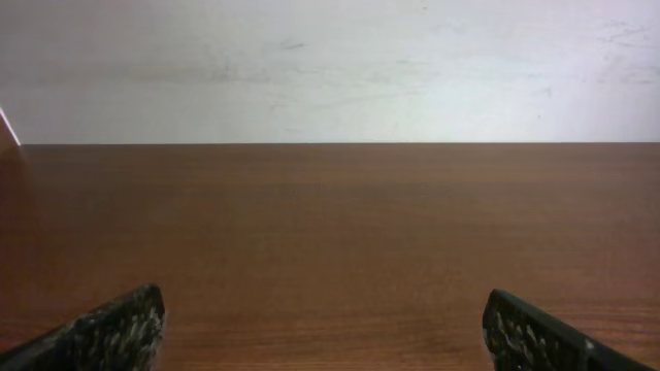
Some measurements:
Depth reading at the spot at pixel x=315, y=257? 36.0 cm
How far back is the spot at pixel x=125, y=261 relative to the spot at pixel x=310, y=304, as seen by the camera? 4.7 cm
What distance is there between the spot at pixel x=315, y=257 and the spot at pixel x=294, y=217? 7.8 cm
